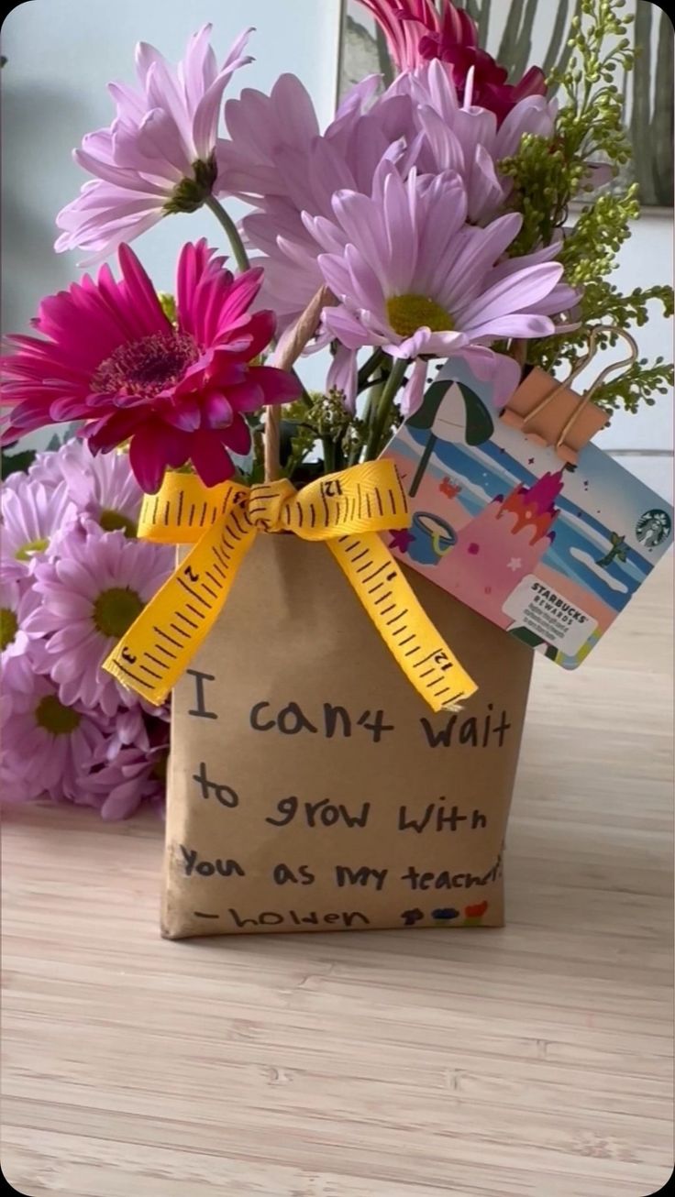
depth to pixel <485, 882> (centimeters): 58.3
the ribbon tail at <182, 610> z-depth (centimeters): 53.1
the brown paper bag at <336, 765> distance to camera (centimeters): 55.7
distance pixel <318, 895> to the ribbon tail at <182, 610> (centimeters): 11.5
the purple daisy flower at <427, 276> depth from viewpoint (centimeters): 50.0
